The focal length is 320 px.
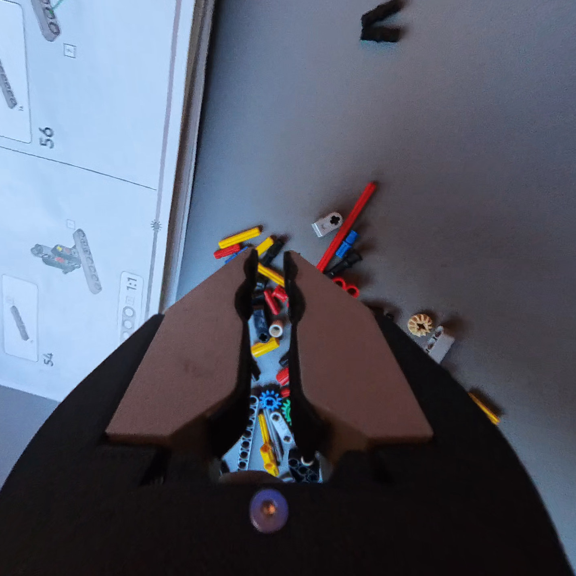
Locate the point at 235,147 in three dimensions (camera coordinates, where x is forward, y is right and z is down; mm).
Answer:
(164, -27, -72)

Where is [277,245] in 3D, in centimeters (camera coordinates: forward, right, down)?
(17.3, -0.6, -2.3)

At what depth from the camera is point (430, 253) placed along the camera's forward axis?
0.173m

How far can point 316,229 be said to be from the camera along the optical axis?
0.167 meters

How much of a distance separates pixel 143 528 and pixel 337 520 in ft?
0.094

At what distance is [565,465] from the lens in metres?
0.201

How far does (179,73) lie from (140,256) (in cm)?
8.9

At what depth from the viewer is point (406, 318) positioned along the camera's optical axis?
0.183m

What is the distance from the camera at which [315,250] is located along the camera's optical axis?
0.176 metres

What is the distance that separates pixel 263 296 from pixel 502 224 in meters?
0.127

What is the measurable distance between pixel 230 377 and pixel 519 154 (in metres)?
0.168

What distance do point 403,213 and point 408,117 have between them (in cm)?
4.4

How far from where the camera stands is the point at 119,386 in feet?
0.236

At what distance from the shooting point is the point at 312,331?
0.091 m

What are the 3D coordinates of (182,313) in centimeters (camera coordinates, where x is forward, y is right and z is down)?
(9.4, -3.1, 0.8)

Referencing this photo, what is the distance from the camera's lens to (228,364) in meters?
0.079

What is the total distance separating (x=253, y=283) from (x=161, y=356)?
50mm

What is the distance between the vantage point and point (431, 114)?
0.508 ft
